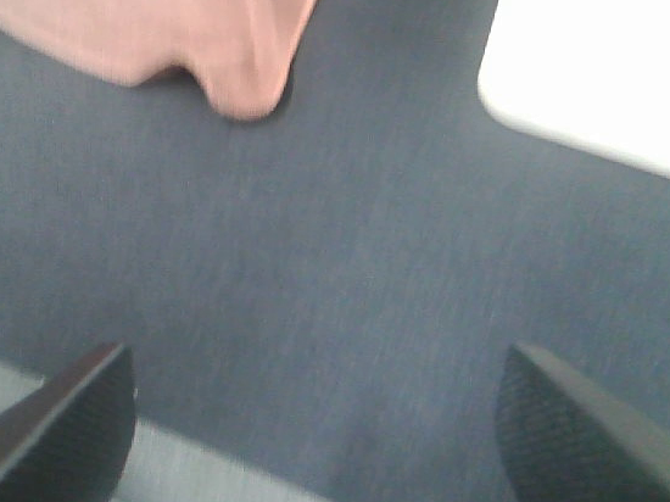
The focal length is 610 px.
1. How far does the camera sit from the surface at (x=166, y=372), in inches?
Around 12.7 inches.
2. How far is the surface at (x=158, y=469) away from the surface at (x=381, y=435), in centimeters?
About 11.4 centimeters, straight-line.
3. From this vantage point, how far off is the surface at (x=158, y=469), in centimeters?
I'd estimate 31.1 centimeters.
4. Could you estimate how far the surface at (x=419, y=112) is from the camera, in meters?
The camera is 0.375 meters from the surface at (x=419, y=112).
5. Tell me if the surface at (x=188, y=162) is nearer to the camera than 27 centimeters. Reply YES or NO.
NO.
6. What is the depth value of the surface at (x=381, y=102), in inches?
Approximately 14.8 inches.
